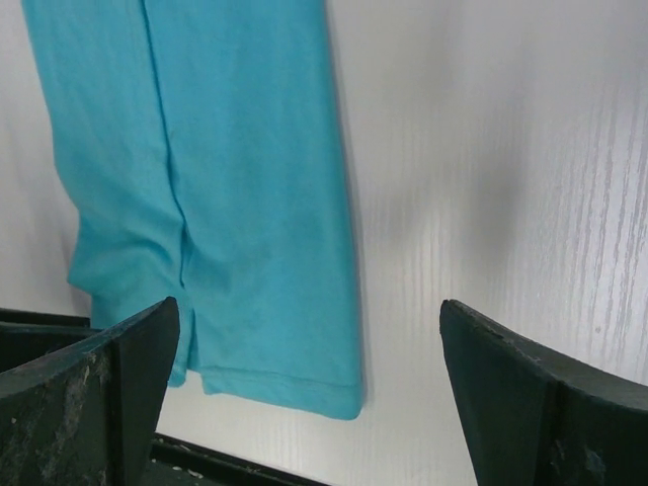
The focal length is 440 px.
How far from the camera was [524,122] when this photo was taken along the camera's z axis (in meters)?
0.199

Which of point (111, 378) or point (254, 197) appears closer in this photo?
point (111, 378)

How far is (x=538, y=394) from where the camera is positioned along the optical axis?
8.4cm

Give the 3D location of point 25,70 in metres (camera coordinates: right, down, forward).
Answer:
(-0.218, -0.126, 0.315)

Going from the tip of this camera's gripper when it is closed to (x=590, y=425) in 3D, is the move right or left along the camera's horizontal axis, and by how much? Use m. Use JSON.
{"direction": "right", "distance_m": 0.047}

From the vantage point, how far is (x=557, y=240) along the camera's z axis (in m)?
0.205

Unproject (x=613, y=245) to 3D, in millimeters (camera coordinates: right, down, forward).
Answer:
(130, 1, 196)

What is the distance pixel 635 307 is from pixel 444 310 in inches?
4.51

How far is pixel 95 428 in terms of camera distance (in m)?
0.090

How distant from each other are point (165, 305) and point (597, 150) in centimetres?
18.8

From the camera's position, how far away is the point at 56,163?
0.320m

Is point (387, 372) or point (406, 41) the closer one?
point (406, 41)

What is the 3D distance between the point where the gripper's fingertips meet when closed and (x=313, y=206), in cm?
10.4

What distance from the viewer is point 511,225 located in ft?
0.692

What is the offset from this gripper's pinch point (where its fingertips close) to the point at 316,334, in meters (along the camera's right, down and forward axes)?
(0.001, 0.033, 0.112)

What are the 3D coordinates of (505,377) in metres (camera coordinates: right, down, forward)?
(0.041, 0.030, 0.098)

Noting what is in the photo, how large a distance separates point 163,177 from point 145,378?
0.192 m

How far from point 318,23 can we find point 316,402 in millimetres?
216

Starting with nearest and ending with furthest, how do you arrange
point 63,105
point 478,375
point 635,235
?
point 478,375 → point 635,235 → point 63,105

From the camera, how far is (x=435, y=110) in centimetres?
21.3

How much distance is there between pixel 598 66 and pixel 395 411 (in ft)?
0.665

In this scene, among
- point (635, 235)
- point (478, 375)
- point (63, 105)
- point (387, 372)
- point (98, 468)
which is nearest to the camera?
point (98, 468)

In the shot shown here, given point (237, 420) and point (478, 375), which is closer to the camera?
point (478, 375)

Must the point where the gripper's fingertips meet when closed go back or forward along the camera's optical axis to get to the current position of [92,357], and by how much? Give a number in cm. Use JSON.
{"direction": "back", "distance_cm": 5.7}

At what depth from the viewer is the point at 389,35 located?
0.214 metres

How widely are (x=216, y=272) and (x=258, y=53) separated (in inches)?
5.30

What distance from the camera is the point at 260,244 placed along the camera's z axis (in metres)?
0.263
